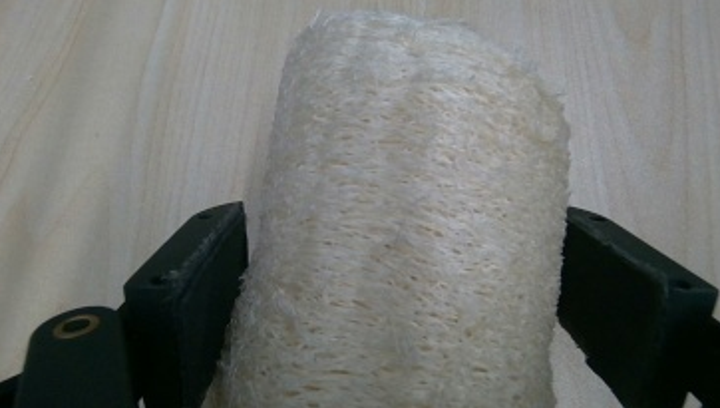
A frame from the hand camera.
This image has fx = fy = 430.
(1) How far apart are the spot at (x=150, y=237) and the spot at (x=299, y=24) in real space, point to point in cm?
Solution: Somewhere around 8 centimeters.
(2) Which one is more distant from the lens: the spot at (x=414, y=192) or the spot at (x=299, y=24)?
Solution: The spot at (x=299, y=24) is farther.
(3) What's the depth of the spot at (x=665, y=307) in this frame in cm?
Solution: Maybe 6 centimeters.
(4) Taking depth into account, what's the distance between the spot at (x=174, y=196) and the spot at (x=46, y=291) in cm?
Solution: I'd say 4 centimeters.
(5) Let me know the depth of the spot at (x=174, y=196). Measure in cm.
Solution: I'd say 13 centimeters.
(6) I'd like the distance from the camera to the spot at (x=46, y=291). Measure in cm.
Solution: I'd estimate 12 centimeters.
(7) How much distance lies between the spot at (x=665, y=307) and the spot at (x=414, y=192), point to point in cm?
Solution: About 4 centimeters.
